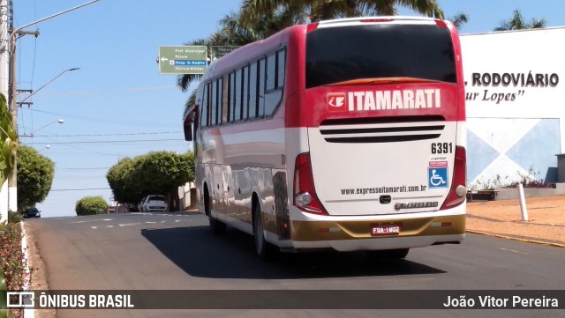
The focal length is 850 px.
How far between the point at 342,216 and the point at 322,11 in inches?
743

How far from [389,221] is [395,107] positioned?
5.55 ft

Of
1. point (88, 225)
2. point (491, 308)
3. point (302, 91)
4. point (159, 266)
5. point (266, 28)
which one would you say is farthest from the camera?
point (266, 28)

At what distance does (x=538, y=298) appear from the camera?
10562 millimetres

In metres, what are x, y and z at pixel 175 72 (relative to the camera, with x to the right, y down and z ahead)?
(-5.14, -4.15, 40.59)

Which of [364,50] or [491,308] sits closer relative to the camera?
[491,308]

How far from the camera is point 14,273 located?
35.4 ft

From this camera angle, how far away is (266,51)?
14.1 metres

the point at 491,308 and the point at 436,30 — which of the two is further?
the point at 436,30

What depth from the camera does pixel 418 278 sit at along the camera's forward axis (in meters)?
12.5

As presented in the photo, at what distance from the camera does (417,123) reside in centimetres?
1262

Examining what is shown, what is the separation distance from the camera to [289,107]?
41.5 ft

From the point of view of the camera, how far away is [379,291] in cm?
1143

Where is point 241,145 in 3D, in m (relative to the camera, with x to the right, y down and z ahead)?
(-0.78, -0.25, 16.03)

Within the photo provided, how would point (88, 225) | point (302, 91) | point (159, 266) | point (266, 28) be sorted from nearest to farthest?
point (302, 91) → point (159, 266) → point (88, 225) → point (266, 28)

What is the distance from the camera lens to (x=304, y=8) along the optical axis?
30.8 meters

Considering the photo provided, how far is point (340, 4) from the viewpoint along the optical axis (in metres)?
29.9

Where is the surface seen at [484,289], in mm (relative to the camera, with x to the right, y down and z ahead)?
(2696, 1746, 11312)

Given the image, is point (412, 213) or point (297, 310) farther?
point (412, 213)

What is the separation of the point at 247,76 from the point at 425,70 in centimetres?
390

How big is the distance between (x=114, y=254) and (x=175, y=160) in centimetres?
4376

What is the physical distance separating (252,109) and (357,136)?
2917 millimetres

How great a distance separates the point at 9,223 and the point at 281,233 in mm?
12104
